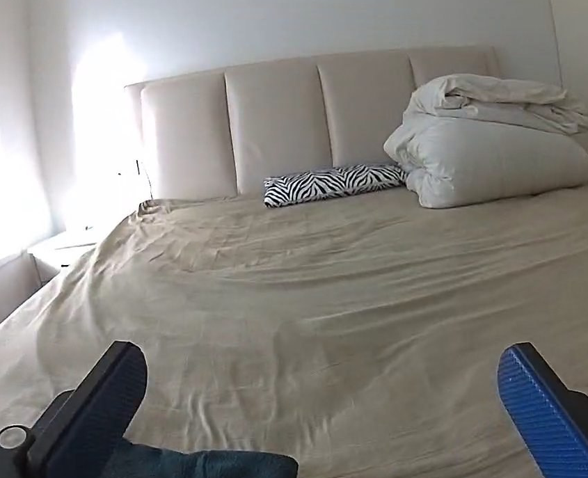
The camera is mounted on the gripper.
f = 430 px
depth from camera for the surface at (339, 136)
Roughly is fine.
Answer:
The depth is 2.0 m.
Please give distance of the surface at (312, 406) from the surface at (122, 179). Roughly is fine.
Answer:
Roughly 2.0 m.
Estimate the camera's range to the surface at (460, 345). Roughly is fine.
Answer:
0.5 m.
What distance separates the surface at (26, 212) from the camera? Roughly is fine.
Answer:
Estimated at 2.1 m.
